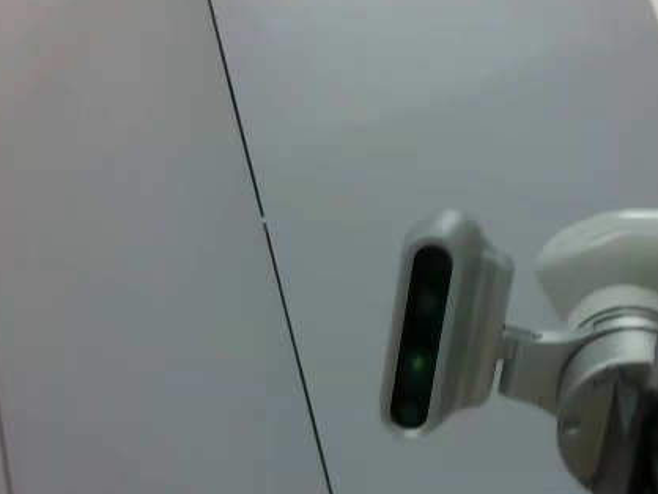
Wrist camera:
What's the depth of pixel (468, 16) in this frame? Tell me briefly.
Roughly 89 cm from the viewpoint.
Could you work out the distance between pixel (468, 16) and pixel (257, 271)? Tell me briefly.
About 30 cm.
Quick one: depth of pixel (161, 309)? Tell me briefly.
74 cm from the camera.
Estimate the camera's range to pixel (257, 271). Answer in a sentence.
Pixel (257, 271) sits about 89 cm away.
